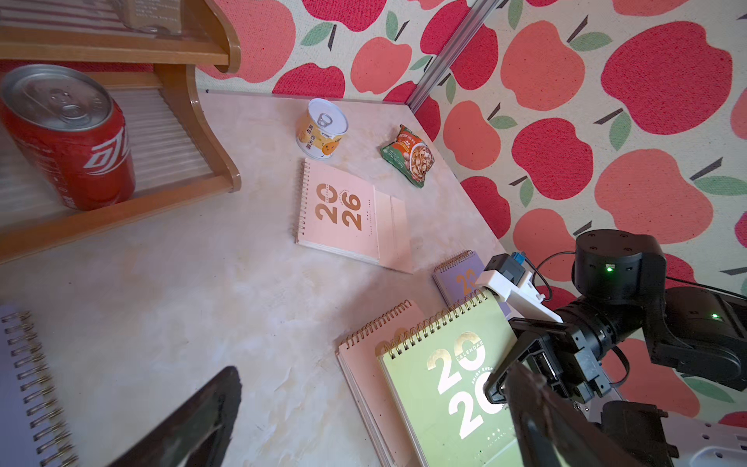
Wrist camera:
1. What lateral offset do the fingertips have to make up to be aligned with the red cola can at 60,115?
Left by 8.5 in
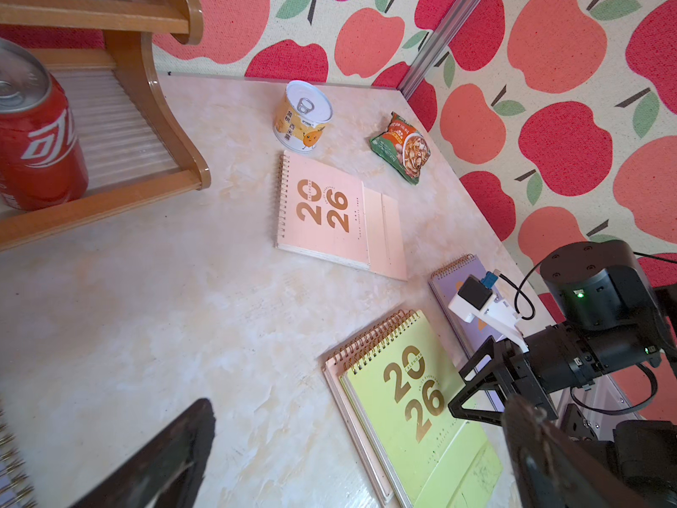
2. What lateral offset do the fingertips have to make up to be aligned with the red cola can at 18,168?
Left by 9.0 in
